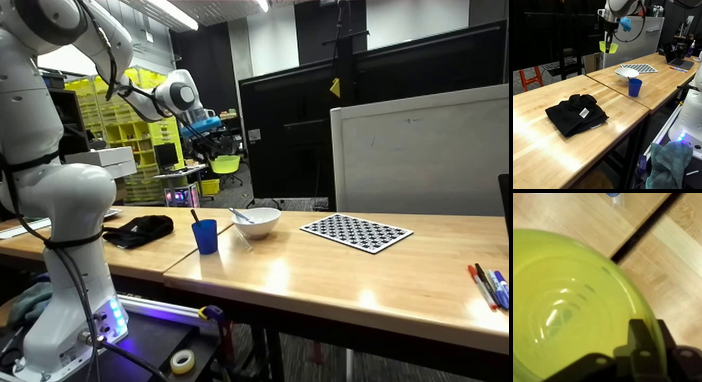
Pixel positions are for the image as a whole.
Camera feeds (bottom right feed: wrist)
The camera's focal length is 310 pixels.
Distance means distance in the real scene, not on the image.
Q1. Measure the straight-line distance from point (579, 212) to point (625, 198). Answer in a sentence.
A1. The distance from point (579, 212) to point (625, 198) is 60mm.

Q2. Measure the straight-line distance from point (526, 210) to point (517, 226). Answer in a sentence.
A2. The distance from point (526, 210) to point (517, 226) is 26mm.

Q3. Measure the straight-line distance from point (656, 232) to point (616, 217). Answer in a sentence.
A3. The distance from point (656, 232) to point (616, 217) is 53mm.

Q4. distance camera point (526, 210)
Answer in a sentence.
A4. The image puts point (526, 210) at a depth of 412mm.

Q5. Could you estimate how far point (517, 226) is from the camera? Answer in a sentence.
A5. Relative to the camera, point (517, 226) sits at a depth of 423mm.

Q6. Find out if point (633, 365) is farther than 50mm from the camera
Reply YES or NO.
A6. YES

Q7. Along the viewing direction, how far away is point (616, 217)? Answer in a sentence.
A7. Point (616, 217) appears at a camera distance of 394mm.

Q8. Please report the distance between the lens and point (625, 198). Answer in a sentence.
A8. By my estimate, point (625, 198) is 383mm from the camera.

